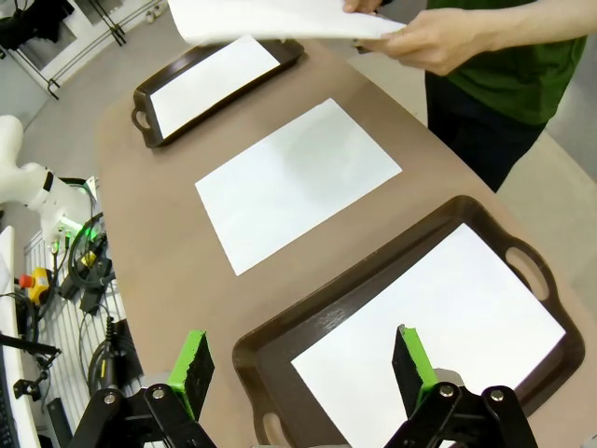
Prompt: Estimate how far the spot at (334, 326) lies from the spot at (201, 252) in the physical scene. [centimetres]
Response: Straight line: 24.6 cm.

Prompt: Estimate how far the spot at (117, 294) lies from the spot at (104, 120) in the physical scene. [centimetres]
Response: Straight line: 48.7 cm.

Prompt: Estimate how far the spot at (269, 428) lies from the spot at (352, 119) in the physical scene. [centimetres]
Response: Straight line: 49.6 cm.

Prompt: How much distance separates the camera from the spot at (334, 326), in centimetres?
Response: The depth is 41.9 cm.

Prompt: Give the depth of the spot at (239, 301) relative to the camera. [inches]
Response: I'd estimate 18.7 in.

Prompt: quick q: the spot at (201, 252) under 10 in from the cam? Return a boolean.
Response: false

